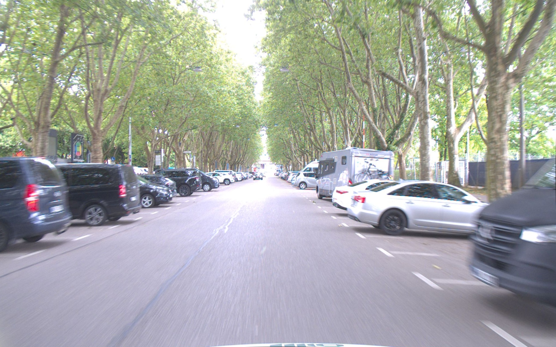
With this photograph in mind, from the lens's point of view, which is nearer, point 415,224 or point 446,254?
point 446,254

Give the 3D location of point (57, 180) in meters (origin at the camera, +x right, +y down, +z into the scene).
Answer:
(-5.26, 0.21, 10.92)

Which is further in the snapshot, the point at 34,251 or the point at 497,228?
the point at 34,251

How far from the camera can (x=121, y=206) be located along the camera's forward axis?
14569mm

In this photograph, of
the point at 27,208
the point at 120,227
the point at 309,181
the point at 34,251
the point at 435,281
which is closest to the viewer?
the point at 435,281

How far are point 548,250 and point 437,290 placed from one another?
1863 millimetres

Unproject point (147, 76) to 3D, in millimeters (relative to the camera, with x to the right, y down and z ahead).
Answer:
(-11952, -7962, 41355)

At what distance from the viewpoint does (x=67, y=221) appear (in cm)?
1059

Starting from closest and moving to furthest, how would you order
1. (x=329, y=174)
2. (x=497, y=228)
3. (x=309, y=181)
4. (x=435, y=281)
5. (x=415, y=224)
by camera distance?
(x=497, y=228)
(x=435, y=281)
(x=415, y=224)
(x=329, y=174)
(x=309, y=181)

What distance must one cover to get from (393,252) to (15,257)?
7.43 meters

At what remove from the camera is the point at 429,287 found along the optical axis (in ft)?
21.0

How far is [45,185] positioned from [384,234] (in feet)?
27.1

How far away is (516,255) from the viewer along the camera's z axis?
5.05 meters

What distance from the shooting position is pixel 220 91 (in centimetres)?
4560

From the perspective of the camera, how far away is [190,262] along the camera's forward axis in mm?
8121

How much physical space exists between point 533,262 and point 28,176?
900 centimetres

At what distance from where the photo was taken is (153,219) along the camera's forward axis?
16.3 meters

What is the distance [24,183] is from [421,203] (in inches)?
370

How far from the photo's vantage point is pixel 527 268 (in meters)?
4.87

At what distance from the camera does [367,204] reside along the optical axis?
12.4 meters

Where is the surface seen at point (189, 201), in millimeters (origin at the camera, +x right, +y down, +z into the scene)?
(-5383, 1703, 26995)

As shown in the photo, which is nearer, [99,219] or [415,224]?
[415,224]

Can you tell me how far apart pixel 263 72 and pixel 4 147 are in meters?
36.2
